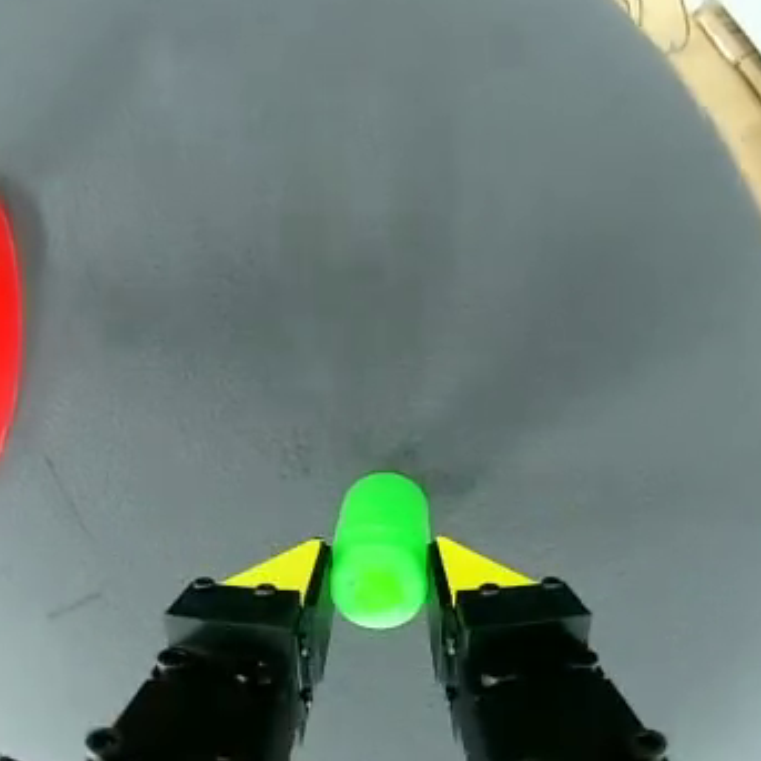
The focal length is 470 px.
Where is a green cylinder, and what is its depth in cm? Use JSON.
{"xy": [380, 549], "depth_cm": 10.1}
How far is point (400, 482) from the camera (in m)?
0.14
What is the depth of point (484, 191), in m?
0.15
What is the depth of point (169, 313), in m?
0.16
